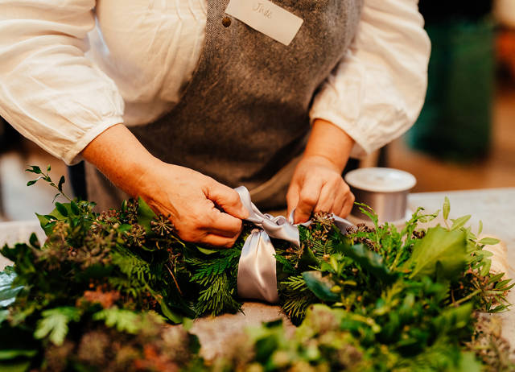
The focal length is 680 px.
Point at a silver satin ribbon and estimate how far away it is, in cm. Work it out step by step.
Position in the image: (265, 250)
Opposite edges: (245, 298), (292, 211)
Apparent size = √((292 − 245)² + (298 − 211)²) = 99 px
Real size ≈ 9.8 cm
Depth = focal length × real size ÷ apparent size = 680 × 9.8 ÷ 99 = 67.3 cm
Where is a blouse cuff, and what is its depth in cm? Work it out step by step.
Position in the image: (88, 138)
Opposite edges: (64, 161), (121, 116)
Apparent size = √((121 − 64)² + (161 − 116)²) = 73 px
Real size ≈ 7.5 cm
Depth = focal length × real size ÷ apparent size = 680 × 7.5 ÷ 73 = 69.9 cm
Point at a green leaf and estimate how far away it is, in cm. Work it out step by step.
Position in the image: (439, 254)
Opposite edges: (405, 267), (466, 242)
Apparent size = √((466 − 405)² + (267 − 242)²) = 66 px
Real size ≈ 5.8 cm
Depth = focal length × real size ÷ apparent size = 680 × 5.8 ÷ 66 = 59.8 cm
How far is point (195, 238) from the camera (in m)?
0.678
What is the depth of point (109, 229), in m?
0.623
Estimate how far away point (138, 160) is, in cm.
69.4
